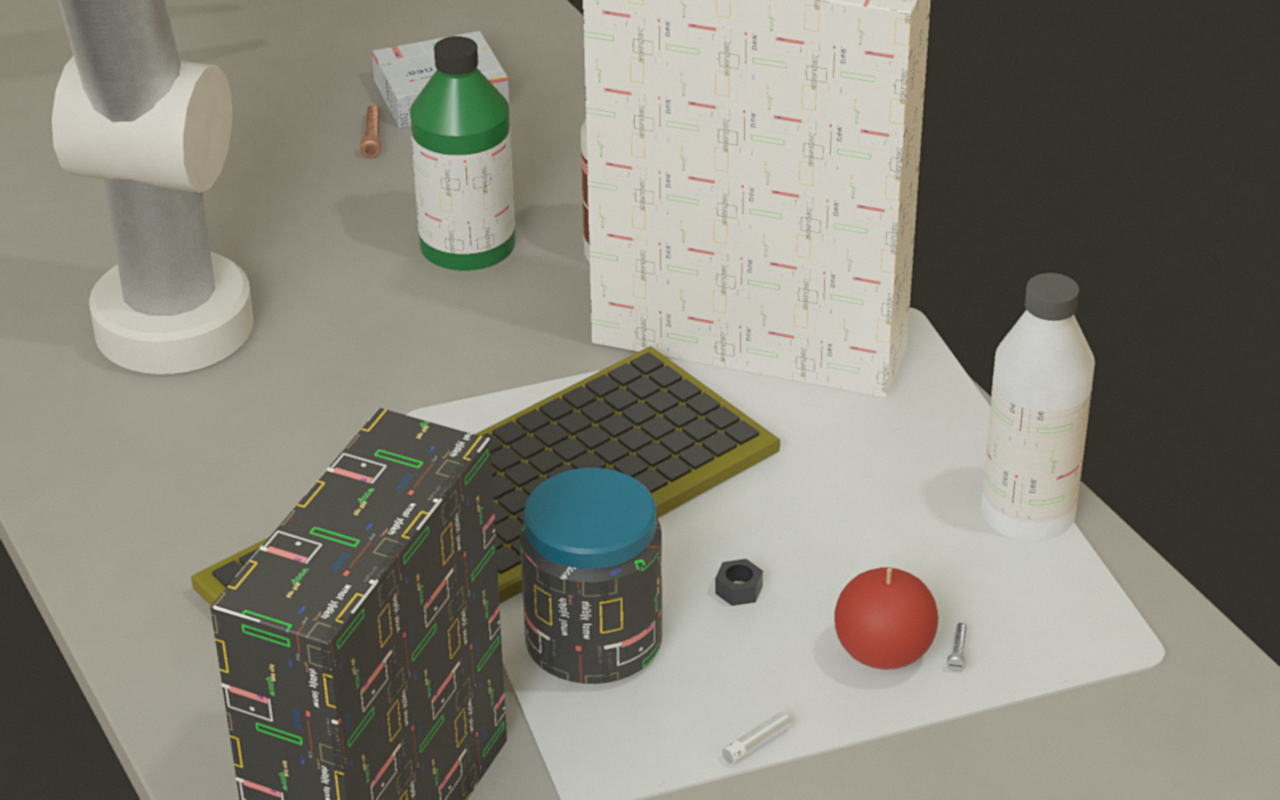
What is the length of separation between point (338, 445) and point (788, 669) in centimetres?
35.2

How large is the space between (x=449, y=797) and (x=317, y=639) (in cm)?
22.2

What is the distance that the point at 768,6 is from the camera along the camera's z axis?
1.545 metres

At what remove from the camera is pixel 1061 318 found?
4.909ft

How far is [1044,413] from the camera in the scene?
4.990 feet

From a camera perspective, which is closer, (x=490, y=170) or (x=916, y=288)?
(x=490, y=170)

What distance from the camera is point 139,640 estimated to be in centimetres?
152.3

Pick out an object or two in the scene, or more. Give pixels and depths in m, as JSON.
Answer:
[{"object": "battery", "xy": [756, 737], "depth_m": 1.440}, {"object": "bottle", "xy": [462, 163], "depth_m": 1.763}]

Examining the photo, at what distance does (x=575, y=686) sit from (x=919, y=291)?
6.079ft

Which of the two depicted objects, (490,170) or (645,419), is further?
(490,170)

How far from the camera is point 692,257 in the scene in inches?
65.98

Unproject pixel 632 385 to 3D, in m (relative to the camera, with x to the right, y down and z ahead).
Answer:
(-0.005, -0.009, 1.681)

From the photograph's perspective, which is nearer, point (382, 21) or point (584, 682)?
point (584, 682)

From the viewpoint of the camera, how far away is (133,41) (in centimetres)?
157.6

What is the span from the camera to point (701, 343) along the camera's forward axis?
1716mm

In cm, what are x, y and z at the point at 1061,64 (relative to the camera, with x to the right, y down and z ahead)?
(60.6, -48.3, 370.8)

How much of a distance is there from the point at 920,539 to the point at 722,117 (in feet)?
0.947

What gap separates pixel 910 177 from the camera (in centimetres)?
162.5
